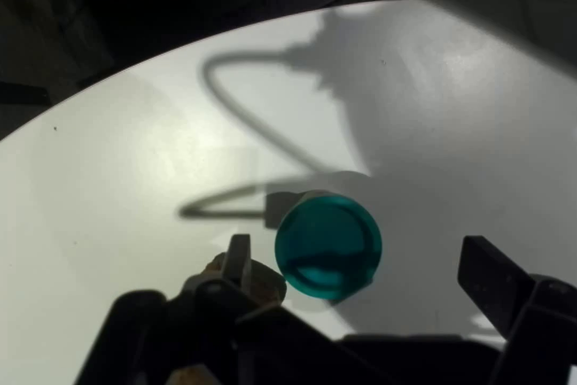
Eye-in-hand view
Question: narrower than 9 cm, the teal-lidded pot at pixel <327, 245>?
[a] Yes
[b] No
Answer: a

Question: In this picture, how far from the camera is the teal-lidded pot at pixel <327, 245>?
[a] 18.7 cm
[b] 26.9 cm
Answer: a

